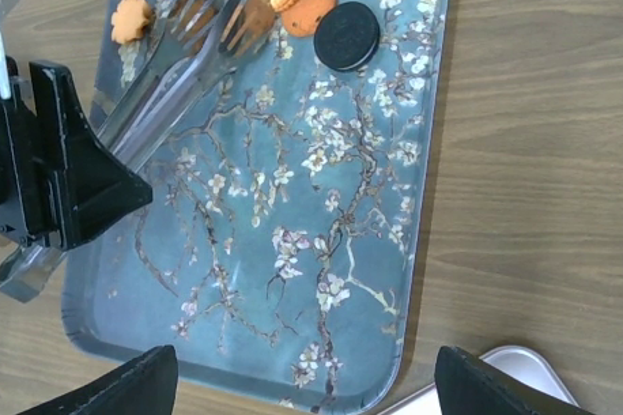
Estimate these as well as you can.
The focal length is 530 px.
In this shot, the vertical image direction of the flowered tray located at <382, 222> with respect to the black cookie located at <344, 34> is down.
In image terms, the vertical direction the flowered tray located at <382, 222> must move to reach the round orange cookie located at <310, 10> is up.
